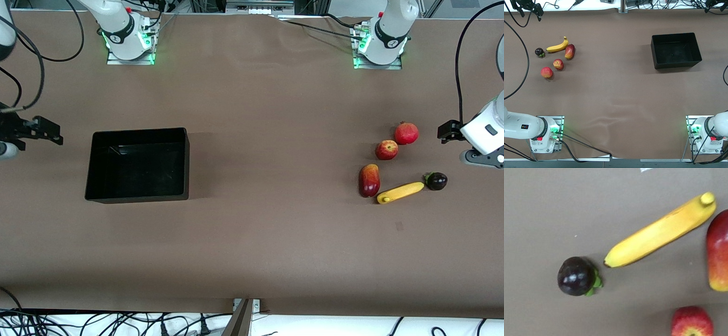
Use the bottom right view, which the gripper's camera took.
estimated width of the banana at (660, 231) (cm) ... 4
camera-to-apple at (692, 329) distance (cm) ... 46
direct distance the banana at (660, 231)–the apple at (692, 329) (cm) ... 15
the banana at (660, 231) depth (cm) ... 45
